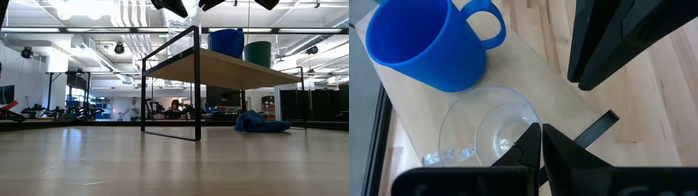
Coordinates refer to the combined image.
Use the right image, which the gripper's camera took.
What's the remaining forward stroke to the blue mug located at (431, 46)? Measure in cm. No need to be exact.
7
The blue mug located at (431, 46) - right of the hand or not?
No.
